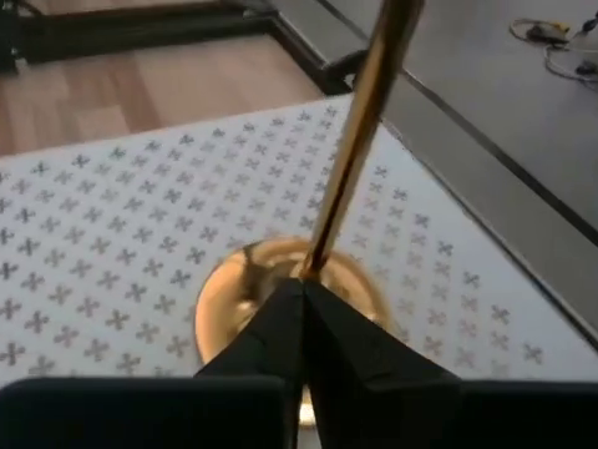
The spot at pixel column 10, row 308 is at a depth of 0.124 meters.
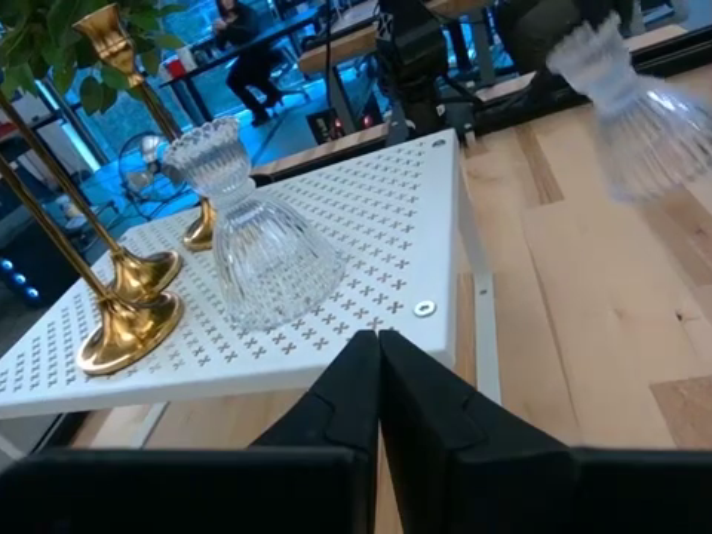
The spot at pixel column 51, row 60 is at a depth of 0.392 meters.
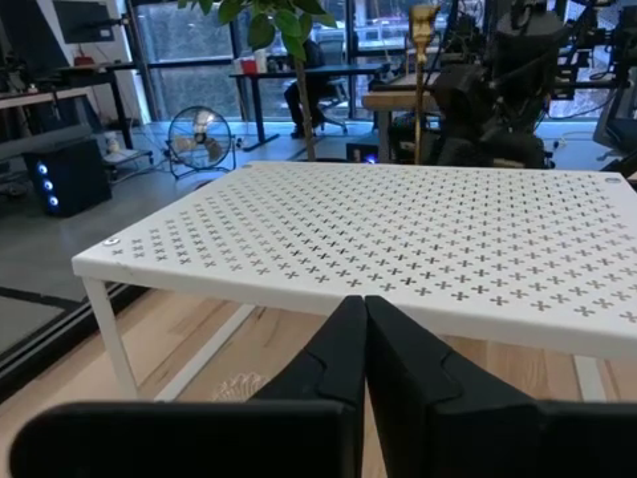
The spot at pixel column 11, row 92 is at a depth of 3.400 meters.
